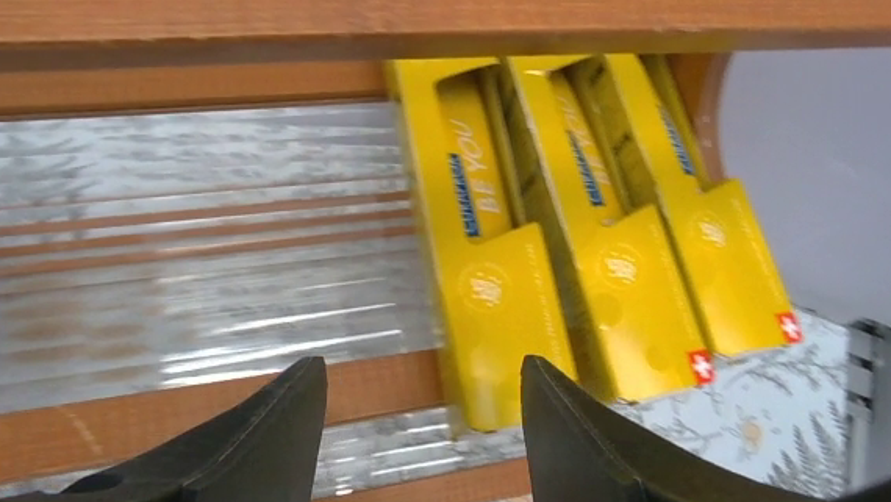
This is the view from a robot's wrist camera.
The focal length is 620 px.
Query: If the image centre were the origin and the x-axis pointed right, would the yellow toothpaste box seen at (727,261)'s x value be positive or negative?
Result: positive
Query: To grab the yellow toothpaste box seen at (727,261), should the gripper move toward the left or right side of the image?
Result: right
